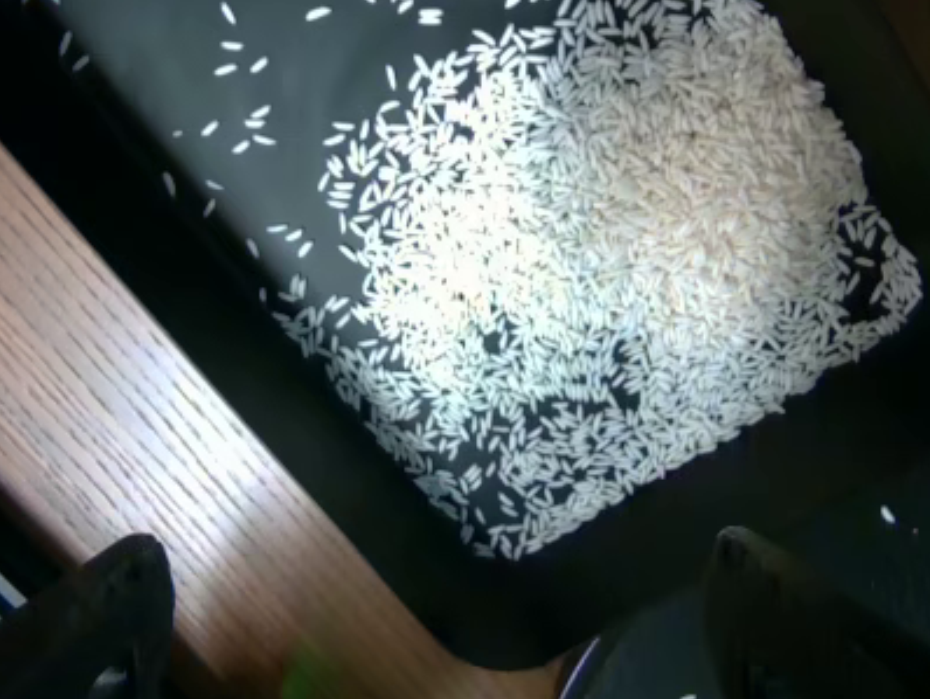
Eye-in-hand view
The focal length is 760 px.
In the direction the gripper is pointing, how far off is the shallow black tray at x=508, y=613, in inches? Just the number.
4.1
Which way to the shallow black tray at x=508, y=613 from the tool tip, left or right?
right
